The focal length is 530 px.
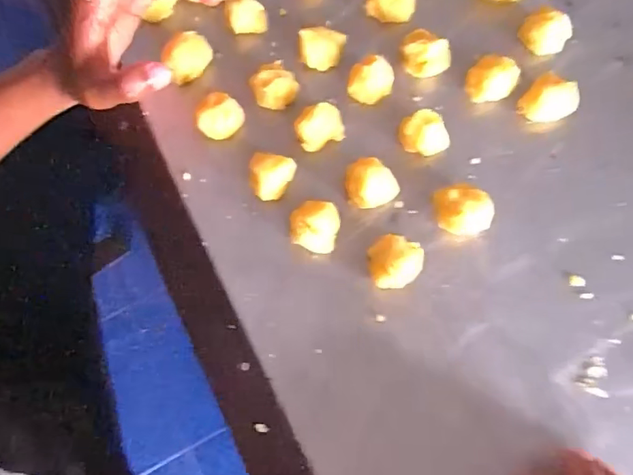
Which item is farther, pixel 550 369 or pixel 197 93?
pixel 197 93

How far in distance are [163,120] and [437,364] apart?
0.881 ft

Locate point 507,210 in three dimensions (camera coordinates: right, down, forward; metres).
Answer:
(0.136, -0.020, 0.384)

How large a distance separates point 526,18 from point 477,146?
0.386 ft

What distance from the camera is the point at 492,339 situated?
14.09 inches

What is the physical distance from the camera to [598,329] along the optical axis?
0.361 metres

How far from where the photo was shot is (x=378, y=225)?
0.381m

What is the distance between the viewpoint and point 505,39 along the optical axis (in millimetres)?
428

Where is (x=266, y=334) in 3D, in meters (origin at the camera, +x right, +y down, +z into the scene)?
(-0.034, 0.065, 0.353)

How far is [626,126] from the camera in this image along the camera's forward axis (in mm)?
402

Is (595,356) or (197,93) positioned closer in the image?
(595,356)

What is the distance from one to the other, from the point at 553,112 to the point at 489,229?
102 millimetres

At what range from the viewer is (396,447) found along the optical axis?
0.346 meters

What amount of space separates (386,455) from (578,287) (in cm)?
17.1

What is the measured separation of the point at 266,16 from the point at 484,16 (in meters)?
0.178

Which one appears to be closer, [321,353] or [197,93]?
[321,353]

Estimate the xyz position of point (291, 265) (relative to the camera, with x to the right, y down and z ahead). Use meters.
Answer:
(-0.018, 0.019, 0.368)

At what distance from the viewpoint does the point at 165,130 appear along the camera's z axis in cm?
40.0

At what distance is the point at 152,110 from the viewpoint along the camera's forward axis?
1.308 ft

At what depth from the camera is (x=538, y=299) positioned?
0.368m

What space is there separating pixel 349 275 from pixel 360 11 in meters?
0.215
